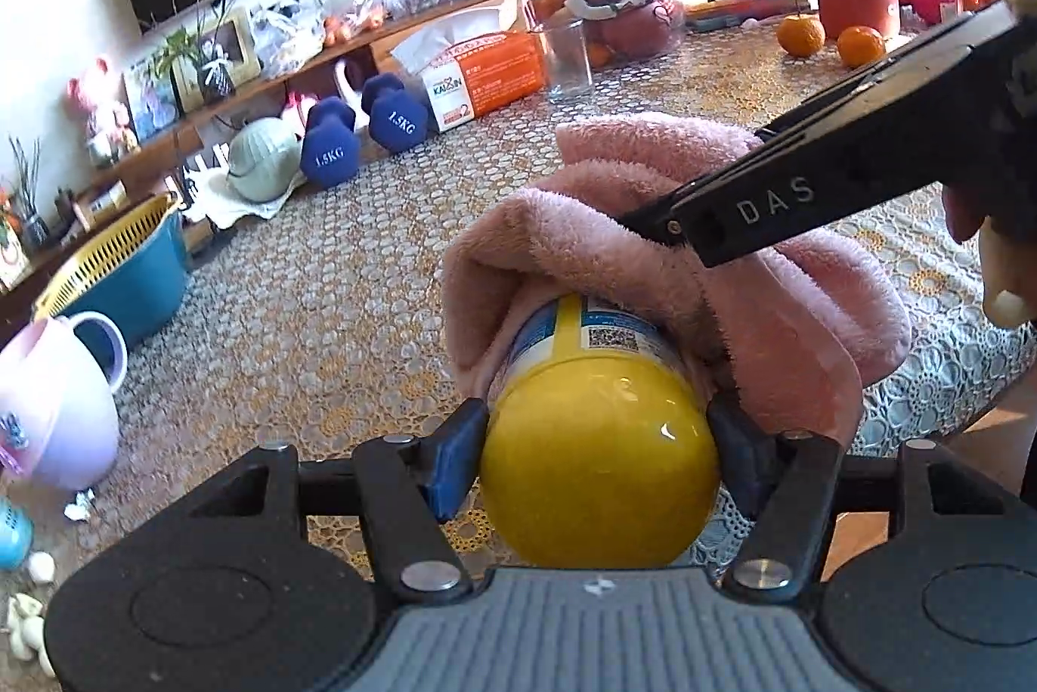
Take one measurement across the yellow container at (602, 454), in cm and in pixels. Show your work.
True span ≈ 5.1 cm
Edge pixels: (491, 419), (717, 456)
Span in pixels = √((717 - 491)² + (456 - 419)²) = 229 px
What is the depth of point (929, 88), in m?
0.092
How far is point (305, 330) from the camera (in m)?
0.332
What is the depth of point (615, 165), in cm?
19.9
